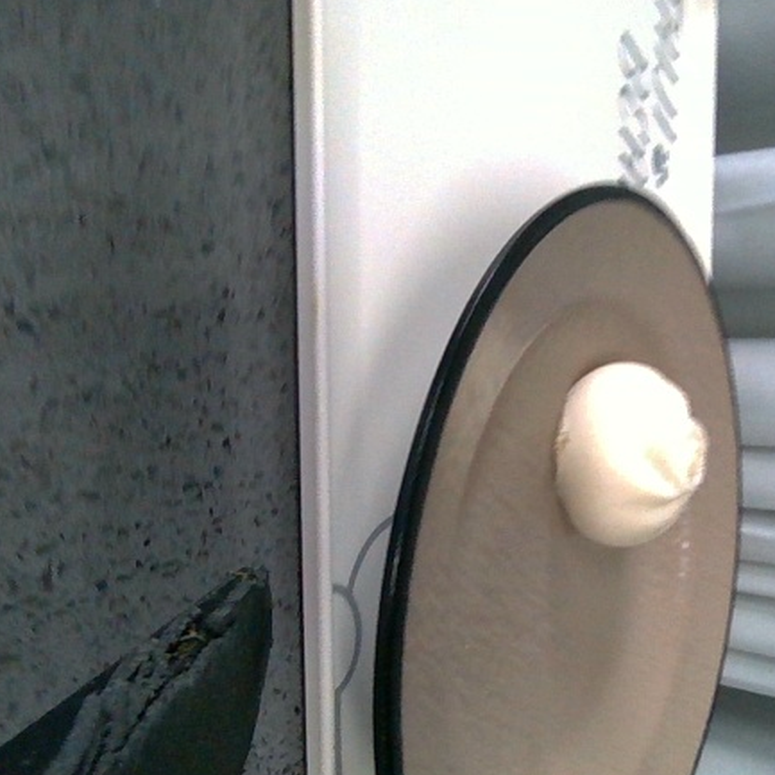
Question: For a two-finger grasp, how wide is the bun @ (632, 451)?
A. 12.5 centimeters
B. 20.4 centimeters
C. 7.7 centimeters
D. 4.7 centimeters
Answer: D.

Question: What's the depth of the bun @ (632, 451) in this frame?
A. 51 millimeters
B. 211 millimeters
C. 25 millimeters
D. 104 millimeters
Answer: B.

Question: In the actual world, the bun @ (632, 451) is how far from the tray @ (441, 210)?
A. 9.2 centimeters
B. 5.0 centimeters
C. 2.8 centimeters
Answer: A.

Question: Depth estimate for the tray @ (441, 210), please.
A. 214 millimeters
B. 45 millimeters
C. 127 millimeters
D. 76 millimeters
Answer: A.

